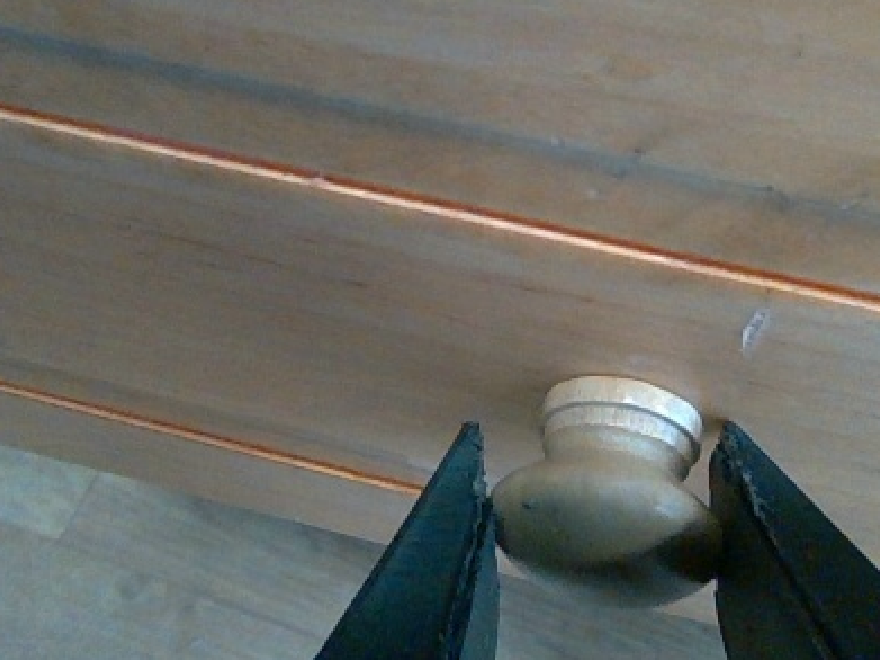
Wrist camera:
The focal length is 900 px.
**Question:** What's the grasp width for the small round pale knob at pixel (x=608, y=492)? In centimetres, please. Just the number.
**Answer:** 1.8

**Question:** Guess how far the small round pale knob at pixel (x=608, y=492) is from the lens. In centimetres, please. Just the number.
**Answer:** 8.4

